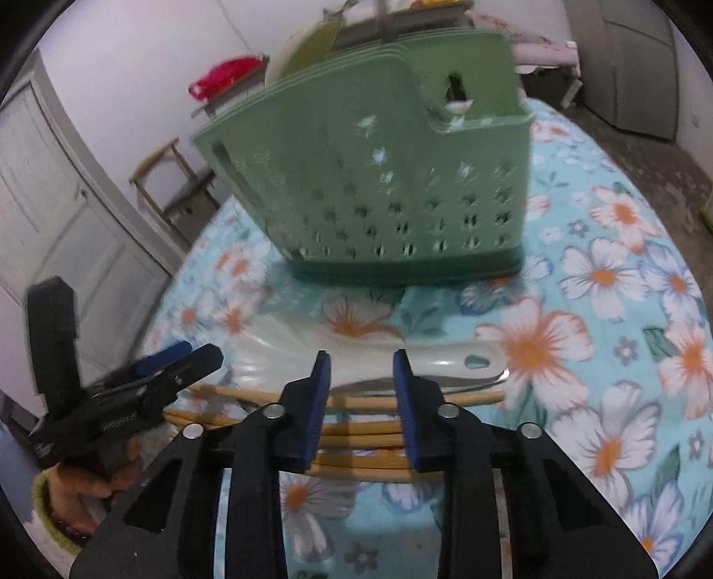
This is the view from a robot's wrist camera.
[INFO] camera-nearest of pixel (537, 446) and pixel (301, 262): pixel (537, 446)
[INFO] pixel (301, 262) ↔ pixel (281, 223) distance: 4.1 centimetres
[INFO] pixel (484, 429) camera distance: 6.7 centimetres
[INFO] pixel (294, 463) distance from lens: 6.3 centimetres
[INFO] closer: pixel (558, 419) or pixel (281, 223): pixel (558, 419)
[INFO] range to pixel (283, 316): 19.0 centimetres
